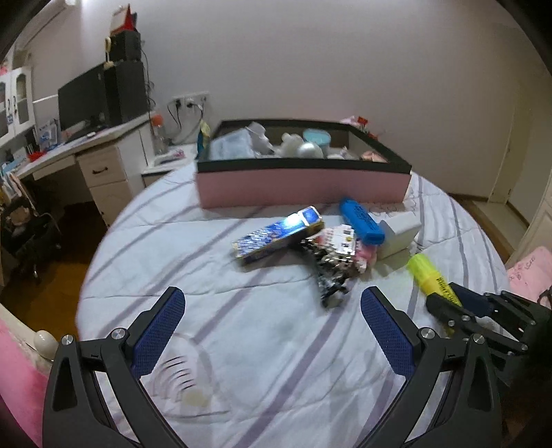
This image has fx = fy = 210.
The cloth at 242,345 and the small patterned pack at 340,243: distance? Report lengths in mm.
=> Approximately 111 millimetres
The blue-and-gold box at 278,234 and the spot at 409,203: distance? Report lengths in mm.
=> Approximately 217 millimetres
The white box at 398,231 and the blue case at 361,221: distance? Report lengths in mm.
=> Approximately 37 millimetres
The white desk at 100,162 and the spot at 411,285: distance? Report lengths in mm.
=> Approximately 1179 millimetres
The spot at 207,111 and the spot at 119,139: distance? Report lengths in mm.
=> Approximately 606 millimetres
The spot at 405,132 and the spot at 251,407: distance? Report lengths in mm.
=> Approximately 1822 millimetres
